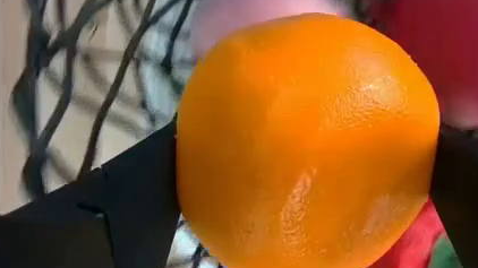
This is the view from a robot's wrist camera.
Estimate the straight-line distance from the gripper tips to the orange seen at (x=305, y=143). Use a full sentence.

The orange seen at (x=305, y=143) is located 33 millimetres from the end effector's fingertips.

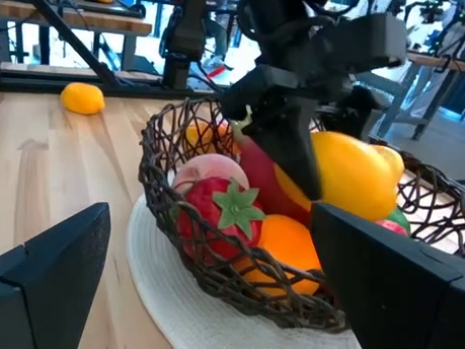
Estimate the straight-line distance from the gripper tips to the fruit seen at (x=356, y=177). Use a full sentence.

The fruit seen at (x=356, y=177) is located 174 millimetres from the end effector's fingertips.

